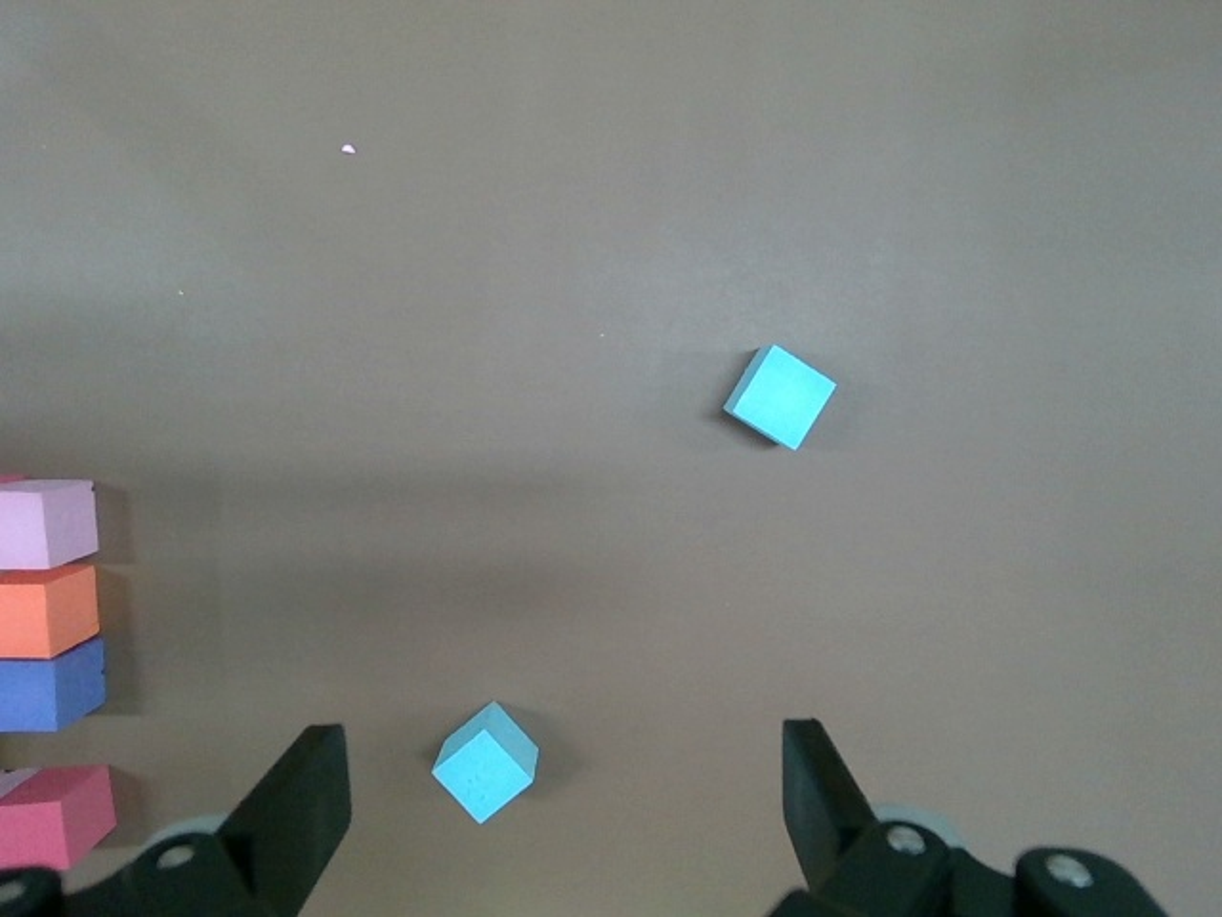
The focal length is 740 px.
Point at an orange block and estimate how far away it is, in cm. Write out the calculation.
Location: (48, 606)
Edges: (49, 570), (49, 658)
Size in pixels = 658 - 570 = 88 px
Physical size ≈ 7.1 cm
Distance = focal length * physical size / size in pixels = 740 * 7.1 / 88 = 59.7 cm
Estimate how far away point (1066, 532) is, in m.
0.64
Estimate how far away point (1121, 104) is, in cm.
59.4
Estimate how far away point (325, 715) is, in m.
0.66
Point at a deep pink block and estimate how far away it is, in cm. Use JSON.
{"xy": [58, 812], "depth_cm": 61.2}
